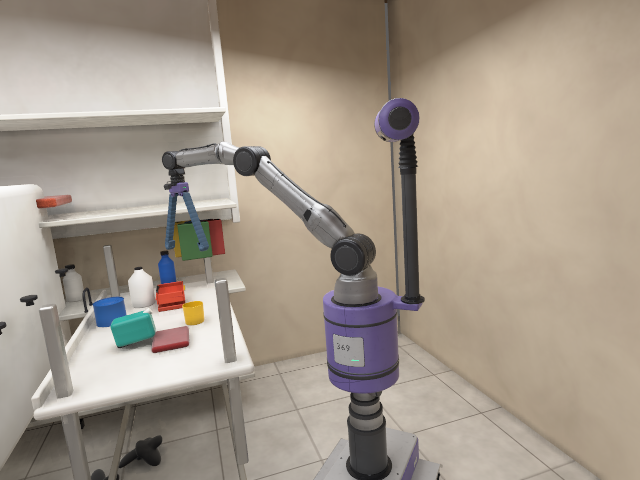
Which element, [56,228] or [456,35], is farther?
[56,228]

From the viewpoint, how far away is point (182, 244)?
8.195ft

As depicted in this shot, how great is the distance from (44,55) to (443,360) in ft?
10.80

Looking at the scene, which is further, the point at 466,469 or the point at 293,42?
the point at 293,42

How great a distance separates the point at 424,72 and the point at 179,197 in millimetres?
1875

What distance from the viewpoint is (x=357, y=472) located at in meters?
1.75

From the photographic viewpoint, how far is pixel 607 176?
1.73 m

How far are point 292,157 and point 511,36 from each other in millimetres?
1596

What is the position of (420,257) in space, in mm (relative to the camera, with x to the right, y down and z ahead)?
(771, 134, 3223)

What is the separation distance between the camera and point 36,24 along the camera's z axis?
8.097 feet

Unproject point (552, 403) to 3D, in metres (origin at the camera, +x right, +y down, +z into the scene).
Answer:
(1.195, 0.840, 2.157)

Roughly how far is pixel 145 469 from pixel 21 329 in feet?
3.27

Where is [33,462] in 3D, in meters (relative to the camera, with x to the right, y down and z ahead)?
(-1.606, 1.247, 2.353)

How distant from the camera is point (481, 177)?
8.043 feet

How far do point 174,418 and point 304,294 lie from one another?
1249 millimetres

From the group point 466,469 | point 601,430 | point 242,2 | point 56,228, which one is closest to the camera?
point 601,430

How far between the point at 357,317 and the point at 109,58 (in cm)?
228.8

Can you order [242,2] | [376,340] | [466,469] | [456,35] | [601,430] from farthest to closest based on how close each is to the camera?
1. [242,2]
2. [456,35]
3. [466,469]
4. [601,430]
5. [376,340]

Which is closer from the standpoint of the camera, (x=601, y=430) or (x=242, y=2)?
(x=601, y=430)

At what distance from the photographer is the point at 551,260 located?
2.05 m

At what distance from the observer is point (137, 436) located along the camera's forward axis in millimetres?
2516

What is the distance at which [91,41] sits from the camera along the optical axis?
2.57m

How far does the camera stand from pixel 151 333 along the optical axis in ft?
5.87
